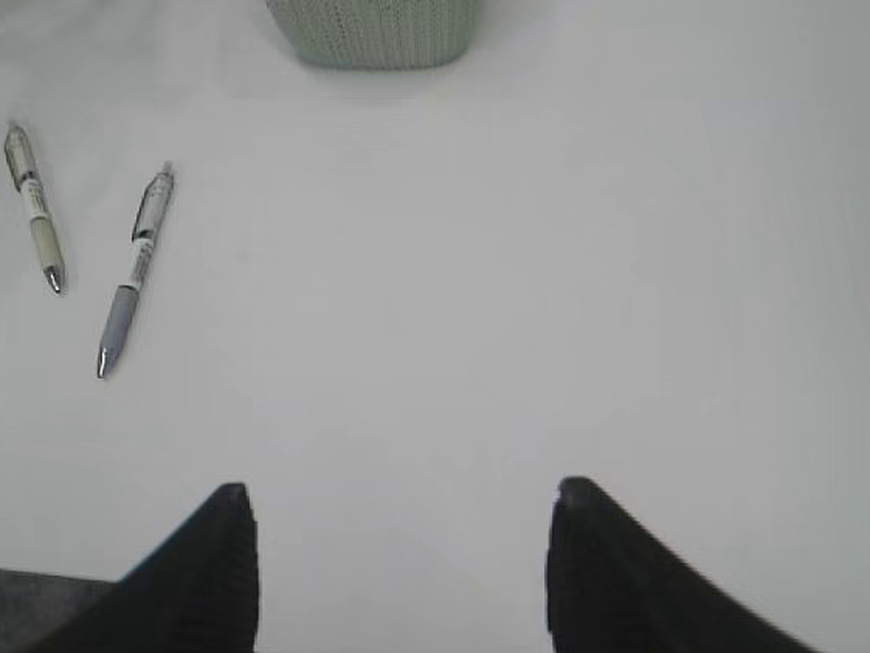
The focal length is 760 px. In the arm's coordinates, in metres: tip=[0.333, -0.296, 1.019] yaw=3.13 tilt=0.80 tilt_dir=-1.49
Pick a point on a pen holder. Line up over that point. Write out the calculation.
Pen holder: pixel (355, 34)
Going straight down, the gripper lands at: (437, 592)
Error right in the picture ≈ -0.042 m
Error up in the picture ≈ 0.332 m
Picture right, in the arm's axes = (cos(yaw), sin(yaw)) = (cos(3.13), sin(3.13)) = (-1.000, 0.012)
Picture up, in the arm's axes = (-sin(yaw), cos(yaw)) = (-0.012, -1.000)
Move = error right × picture right + error up × picture up = -0.042 × (-1.000, 0.012) + 0.332 × (-0.012, -1.000) = (0.038, -0.333) m
Target = tip + move = (0.333, -0.296) + (0.038, -0.333) = (0.371, -0.629) m
Distance to move = √(0.038² + (-0.333)²) = 0.335 m
Lined up before moving (within 0.02 m)? 0.335 ≥ 0.02, so no
